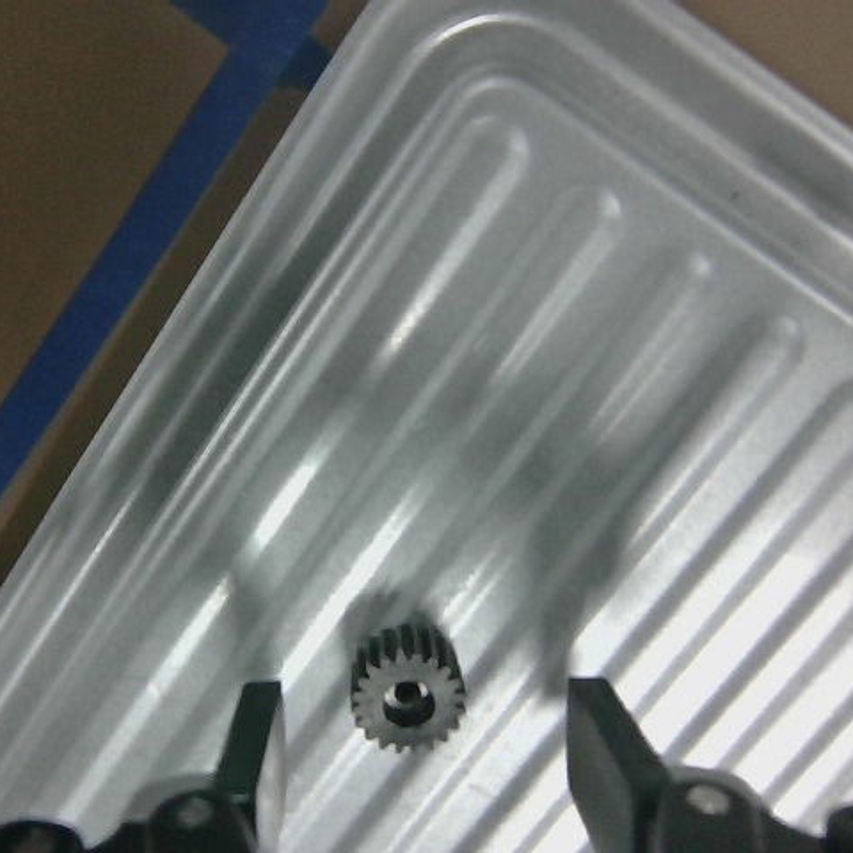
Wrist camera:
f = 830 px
the tray near (645, 354) left-right relation to gripper ... right
wrist frame vert delta from the tool axis to the tray near (645, 354) ... up 2.8 inches
